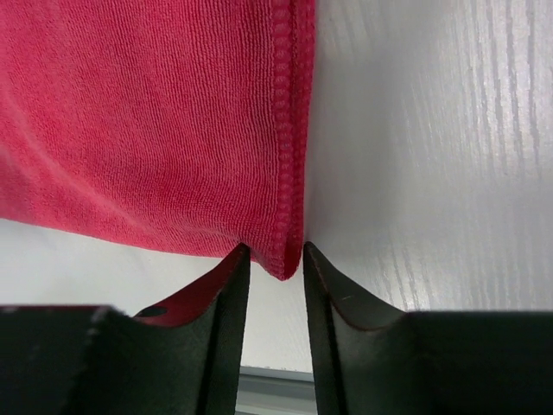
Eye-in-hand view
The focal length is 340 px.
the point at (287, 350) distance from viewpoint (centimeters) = 19
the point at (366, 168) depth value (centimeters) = 12
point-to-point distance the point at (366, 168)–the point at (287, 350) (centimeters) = 12
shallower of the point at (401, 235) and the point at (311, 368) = point at (401, 235)
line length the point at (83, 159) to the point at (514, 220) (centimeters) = 17
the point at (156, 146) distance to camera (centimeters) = 14
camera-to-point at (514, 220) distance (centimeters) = 12
